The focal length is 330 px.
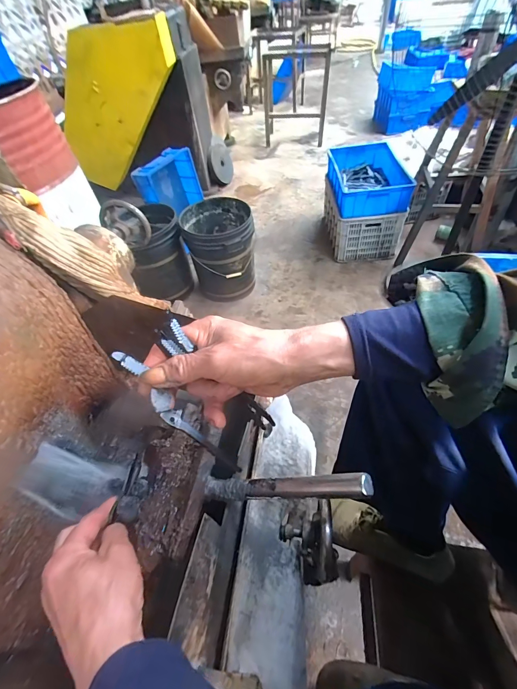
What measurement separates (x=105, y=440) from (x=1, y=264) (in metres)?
0.329

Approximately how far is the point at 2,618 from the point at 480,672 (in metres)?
0.692

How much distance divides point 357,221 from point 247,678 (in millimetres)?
1855

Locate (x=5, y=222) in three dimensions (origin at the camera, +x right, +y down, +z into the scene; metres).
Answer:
(-0.328, -0.158, 0.424)

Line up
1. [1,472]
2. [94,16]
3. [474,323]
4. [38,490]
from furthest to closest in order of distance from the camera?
1. [94,16]
2. [38,490]
3. [1,472]
4. [474,323]

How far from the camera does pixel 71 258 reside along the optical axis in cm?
46.1

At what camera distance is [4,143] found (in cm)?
129.2

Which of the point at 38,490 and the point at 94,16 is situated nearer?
the point at 38,490

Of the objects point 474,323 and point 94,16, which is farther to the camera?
point 94,16

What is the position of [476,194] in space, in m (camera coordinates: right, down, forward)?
(1.045, -0.721, 1.566)

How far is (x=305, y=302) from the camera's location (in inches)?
71.63

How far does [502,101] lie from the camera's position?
3.359 feet

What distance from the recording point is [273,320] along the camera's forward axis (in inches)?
68.16

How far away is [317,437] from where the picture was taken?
1.294m

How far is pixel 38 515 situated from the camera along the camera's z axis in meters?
0.399

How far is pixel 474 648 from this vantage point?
0.546 m

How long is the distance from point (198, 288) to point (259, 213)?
916 mm

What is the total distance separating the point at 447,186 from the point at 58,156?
6.991ft

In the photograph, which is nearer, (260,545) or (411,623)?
(260,545)

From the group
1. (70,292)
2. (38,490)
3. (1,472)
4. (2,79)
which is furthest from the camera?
(2,79)

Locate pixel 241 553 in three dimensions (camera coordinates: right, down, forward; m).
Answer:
(-0.020, 0.247, 0.387)

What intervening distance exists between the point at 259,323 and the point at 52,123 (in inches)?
51.64

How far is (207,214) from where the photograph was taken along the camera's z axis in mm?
1805
